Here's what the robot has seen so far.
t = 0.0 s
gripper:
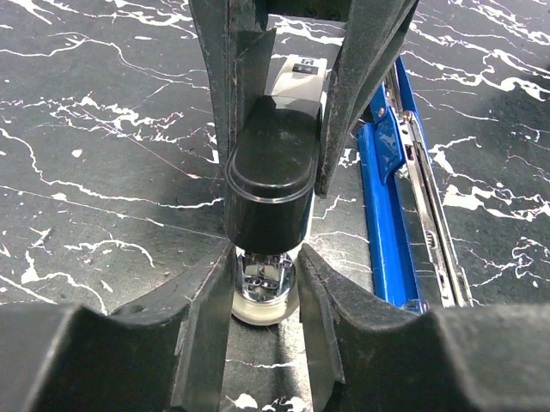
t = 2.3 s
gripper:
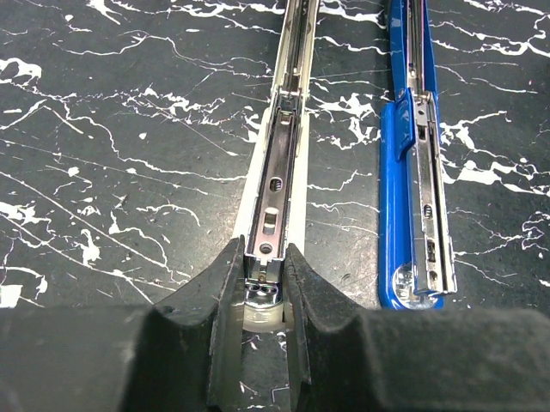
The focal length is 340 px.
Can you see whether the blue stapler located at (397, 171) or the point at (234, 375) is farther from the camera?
the blue stapler located at (397, 171)
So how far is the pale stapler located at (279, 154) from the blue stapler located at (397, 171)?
0.103 meters
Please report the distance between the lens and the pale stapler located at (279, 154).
0.156 meters
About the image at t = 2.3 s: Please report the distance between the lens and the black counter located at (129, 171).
0.215 meters
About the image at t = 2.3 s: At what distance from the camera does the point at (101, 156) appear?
0.218 meters
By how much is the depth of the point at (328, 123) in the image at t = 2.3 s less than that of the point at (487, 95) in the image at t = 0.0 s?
0.048 meters
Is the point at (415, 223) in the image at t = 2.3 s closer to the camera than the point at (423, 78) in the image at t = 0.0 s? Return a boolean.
true
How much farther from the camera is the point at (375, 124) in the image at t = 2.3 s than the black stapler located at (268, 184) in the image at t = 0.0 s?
0.154 meters
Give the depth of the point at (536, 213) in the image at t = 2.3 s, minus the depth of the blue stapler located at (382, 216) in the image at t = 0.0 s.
0.039 meters
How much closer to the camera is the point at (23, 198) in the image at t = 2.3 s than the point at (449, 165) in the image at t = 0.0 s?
0.033 meters
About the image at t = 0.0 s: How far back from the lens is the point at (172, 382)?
0.064 meters
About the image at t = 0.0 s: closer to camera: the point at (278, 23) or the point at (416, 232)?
the point at (416, 232)
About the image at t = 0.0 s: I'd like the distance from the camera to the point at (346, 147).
0.221 meters
